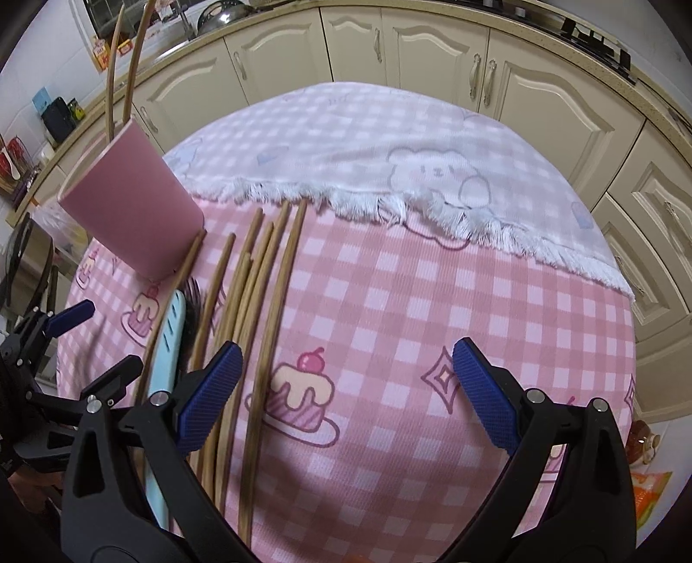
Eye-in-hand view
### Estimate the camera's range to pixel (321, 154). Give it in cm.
21.0

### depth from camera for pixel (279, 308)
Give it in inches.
5.9

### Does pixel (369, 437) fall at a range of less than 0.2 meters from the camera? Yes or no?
yes

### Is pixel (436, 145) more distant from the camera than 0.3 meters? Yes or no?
no

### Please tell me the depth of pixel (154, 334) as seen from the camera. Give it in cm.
15.3

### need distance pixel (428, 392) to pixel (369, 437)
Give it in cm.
3.8

